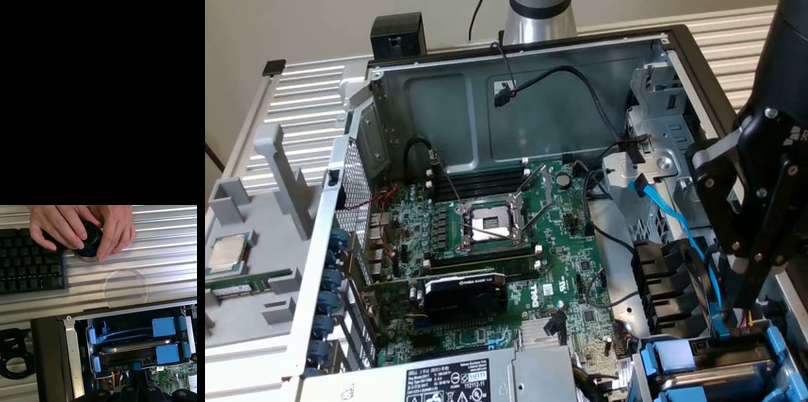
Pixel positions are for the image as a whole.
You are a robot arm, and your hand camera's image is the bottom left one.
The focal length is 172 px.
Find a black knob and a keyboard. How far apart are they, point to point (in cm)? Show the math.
Black knob: at (90, 240), depth ≈ 30.9 cm
Keyboard: at (22, 262), depth ≈ 32.1 cm
Difference in the image plane ≈ 13.5 cm
Depth difference = 32.1 - 30.9 = 1.2 cm
Total distance = √(difference in the image plane² + depth difference²) = √(13.5² + 1.2²) = 13.6 cm
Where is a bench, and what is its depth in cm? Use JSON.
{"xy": [181, 257], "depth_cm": 38.2}
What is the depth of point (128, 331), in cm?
22.7
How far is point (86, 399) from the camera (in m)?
0.09
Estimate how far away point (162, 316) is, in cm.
21.7
